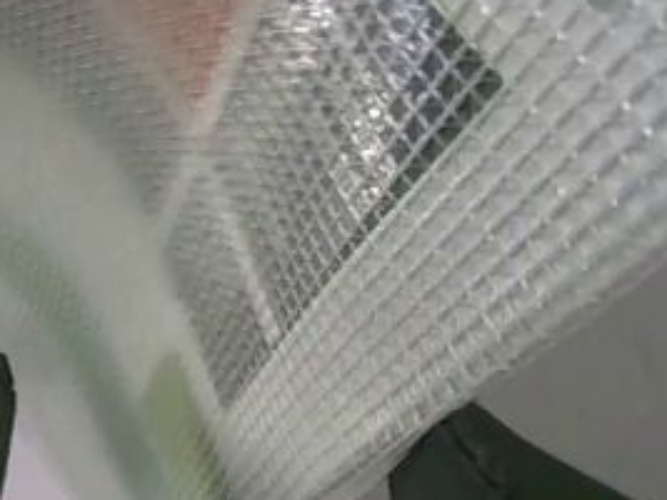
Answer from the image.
1. Work out which of point <638, 446> and point <440, 398> is closer to the camera.
point <440, 398>
2. Find the distance between point <590, 351> and the camera. Report lengths in cm. Roughly is fine.
roughly 20 cm
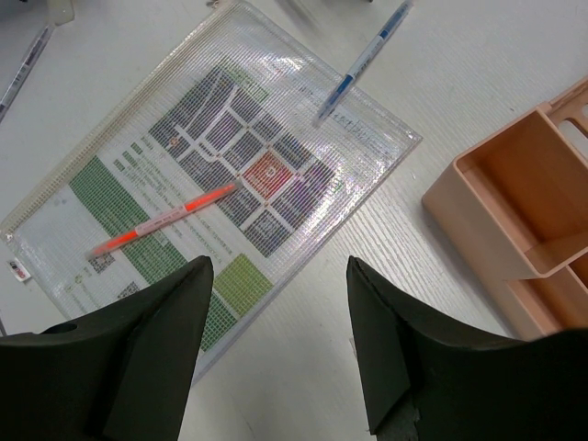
3. Work out which of point <237, 109> and point <375, 427> is closer to the camera.
point <375, 427>
4. Find the distance between point <26, 105> and the camera. Report lengths in cm. Roughly is fine.
roughly 37 cm
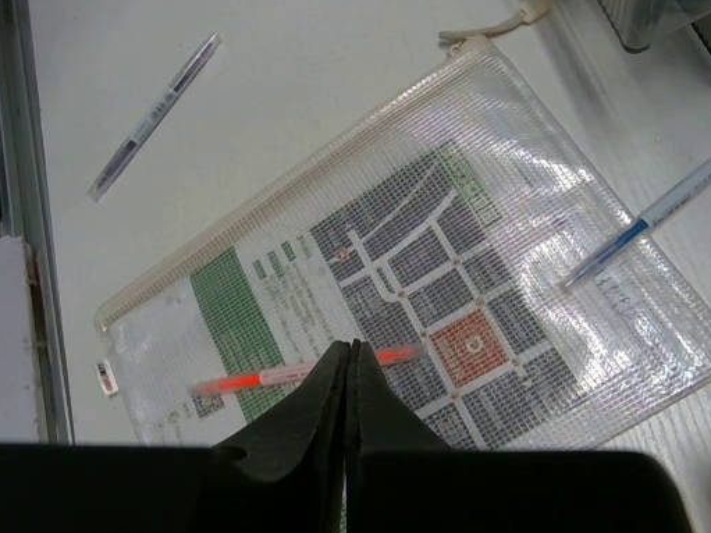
5. Work out which of point <575, 324> and point <13, 415> is closer to the camera.
point <575, 324>
6. Find the distance between point <615, 150> and the camera. Report lengths in cm. Roughly is fine.
roughly 30 cm
